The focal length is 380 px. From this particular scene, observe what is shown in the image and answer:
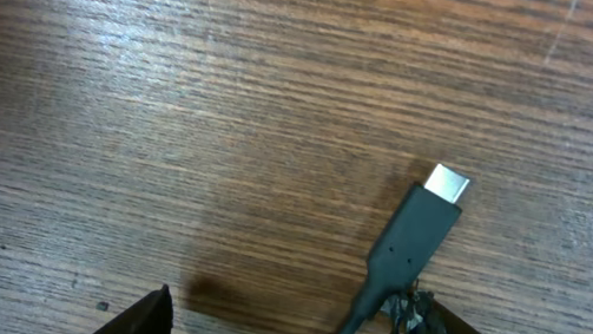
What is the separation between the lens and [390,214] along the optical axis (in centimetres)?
9.3

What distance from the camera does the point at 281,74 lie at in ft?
0.295

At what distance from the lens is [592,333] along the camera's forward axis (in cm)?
9.5

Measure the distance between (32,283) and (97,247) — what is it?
0.024m

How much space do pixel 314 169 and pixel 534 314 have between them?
66 mm

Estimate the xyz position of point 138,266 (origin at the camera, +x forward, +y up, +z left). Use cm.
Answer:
(10.2, -2.7, 4.3)

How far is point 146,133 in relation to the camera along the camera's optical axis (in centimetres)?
9.5

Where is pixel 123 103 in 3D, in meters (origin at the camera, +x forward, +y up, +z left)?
(0.094, 0.016, 0.043)

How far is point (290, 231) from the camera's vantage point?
0.316ft

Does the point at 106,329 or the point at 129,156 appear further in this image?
the point at 129,156

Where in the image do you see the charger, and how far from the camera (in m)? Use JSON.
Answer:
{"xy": [414, 233], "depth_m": 0.091}

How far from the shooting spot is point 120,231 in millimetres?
100

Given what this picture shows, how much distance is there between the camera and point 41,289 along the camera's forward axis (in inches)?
4.16

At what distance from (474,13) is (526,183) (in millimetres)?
41

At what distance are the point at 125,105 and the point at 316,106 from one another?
1.87 inches

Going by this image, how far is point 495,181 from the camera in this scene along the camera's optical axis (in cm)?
9.0

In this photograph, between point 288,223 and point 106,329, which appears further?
point 288,223
